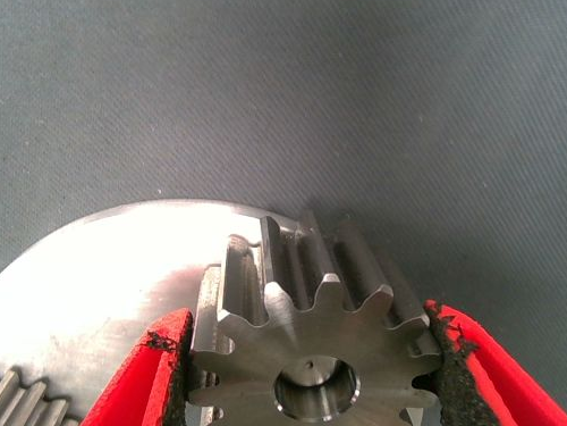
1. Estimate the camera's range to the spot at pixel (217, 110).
4.0 inches.
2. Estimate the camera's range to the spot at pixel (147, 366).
2.9 inches.
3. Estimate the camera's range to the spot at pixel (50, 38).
3.7 inches.
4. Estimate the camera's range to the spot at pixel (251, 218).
4.2 inches.
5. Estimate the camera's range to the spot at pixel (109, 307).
4.4 inches.
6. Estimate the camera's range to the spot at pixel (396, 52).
4.0 inches.
